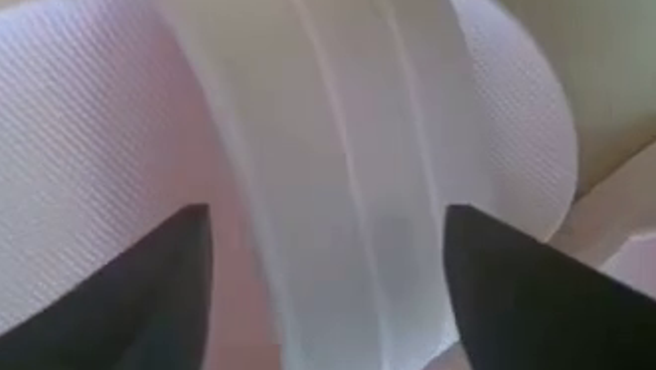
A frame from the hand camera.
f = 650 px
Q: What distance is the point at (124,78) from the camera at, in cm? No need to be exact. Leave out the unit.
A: 13
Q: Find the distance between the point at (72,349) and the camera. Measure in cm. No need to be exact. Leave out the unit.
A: 6
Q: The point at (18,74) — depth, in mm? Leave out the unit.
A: 125
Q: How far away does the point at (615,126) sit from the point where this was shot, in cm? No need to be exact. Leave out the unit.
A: 25
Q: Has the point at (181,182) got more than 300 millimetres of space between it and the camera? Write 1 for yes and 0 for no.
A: 0
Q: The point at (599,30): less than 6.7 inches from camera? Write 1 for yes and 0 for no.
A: 0
